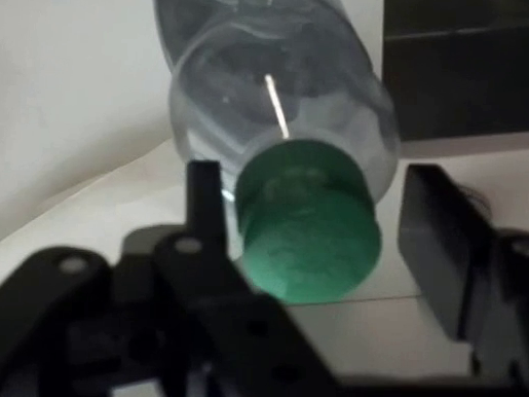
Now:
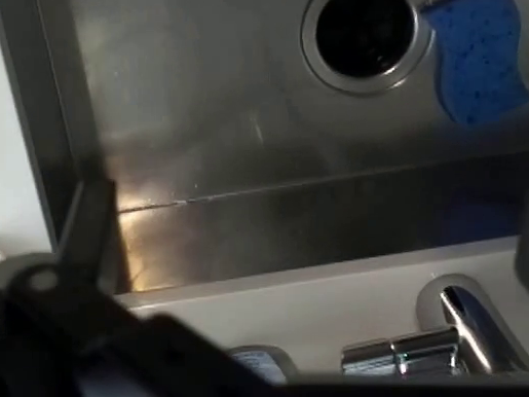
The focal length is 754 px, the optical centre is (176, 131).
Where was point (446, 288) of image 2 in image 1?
out of view
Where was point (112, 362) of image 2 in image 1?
on the gripper
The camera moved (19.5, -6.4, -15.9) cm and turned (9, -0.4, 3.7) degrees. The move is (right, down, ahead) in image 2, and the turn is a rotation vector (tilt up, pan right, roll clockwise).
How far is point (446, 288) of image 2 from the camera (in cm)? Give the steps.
Same point in image 1: out of view, so can't triangulate
Depth ~ 54.7 cm
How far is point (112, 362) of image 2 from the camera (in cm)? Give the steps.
Same point in image 1: it moves with the camera, so can't triangulate
Depth ~ 9.0 cm
